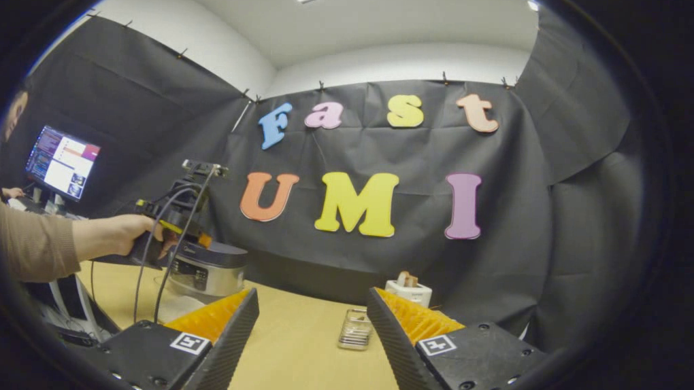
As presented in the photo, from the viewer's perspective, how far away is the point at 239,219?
114.8 cm

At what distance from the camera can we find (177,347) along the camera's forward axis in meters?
0.048

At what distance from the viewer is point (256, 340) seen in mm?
374

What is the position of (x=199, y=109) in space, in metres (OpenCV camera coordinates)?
(-0.976, -0.712, 1.191)

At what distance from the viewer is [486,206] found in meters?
0.805

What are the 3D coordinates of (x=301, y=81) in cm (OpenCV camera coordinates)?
(-37.3, -122.7, 182.3)

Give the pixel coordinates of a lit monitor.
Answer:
[61, 162]

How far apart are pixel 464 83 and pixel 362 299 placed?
1.419 m

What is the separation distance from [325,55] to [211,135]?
155.9 cm

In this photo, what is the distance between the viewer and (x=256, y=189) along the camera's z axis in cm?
121.2

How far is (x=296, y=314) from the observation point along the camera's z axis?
629 mm

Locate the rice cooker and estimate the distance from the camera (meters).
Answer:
(209,272), 0.487 meters

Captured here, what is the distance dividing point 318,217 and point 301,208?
4.25 inches

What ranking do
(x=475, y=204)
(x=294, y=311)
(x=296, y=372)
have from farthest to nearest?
(x=475, y=204), (x=294, y=311), (x=296, y=372)

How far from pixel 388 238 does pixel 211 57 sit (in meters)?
2.064

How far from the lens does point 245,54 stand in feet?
5.289

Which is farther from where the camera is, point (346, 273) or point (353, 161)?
point (353, 161)

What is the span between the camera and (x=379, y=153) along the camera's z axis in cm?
106.0

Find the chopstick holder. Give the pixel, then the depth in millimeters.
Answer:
(354,331), 414 millimeters

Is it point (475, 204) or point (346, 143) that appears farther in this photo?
point (346, 143)
